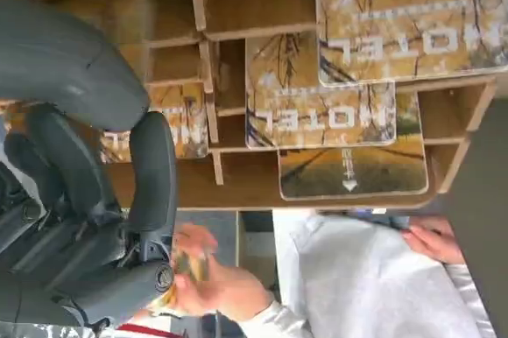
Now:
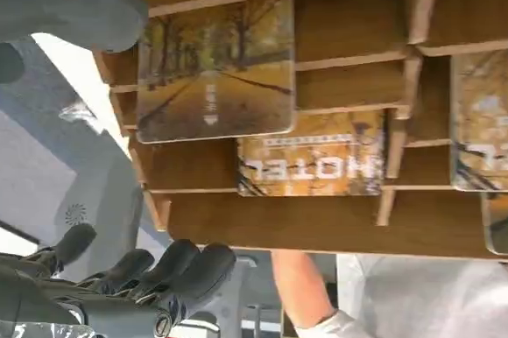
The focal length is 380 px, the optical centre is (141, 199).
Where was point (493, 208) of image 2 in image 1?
[284, 163]
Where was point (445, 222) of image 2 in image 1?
[270, 181]
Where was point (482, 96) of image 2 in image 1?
[264, 73]
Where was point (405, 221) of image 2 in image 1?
[237, 180]
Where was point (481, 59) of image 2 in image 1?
[264, 44]
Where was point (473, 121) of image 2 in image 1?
[259, 93]
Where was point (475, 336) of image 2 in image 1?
[389, 302]
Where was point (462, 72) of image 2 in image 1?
[252, 55]
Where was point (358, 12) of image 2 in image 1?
[168, 4]
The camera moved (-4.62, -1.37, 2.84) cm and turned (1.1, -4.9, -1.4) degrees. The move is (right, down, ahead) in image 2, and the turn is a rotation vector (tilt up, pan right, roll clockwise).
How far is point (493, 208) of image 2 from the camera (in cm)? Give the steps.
Same point in image 1: (284, 163)
Lens distortion: small
With the camera's turn undone = (284, 163) rotated by (-1.1, 4.9, 1.4) degrees = (323, 173)
Shift in x = 323 - 493 = -170 px
Pixels from centre = 323 - 141 = 182 px
Depth = (focal length × move right - pixels from centre × move ahead) / shift = (380 × (-4.62) - 182 × 2.84) / (-170) = (-1755.6 - 516.88) / (-170) = -2272.48 / (-170) = 13.4 cm
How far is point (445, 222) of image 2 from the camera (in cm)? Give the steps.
Same point in image 1: (270, 181)
Lens distortion: small
With the camera's turn undone = (270, 181) rotated by (-1.1, 4.9, 1.4) degrees = (308, 191)
Shift in x = 308 - 445 = -137 px
Pixels from centre = 308 - 141 = 167 px
Depth = (focal length × move right - pixels from centre × move ahead) / shift = (380 × (-4.62) - 167 × 2.84) / (-137) = (-1755.6 - 474.28) / (-137) = -2229.88 / (-137) = 16.3 cm
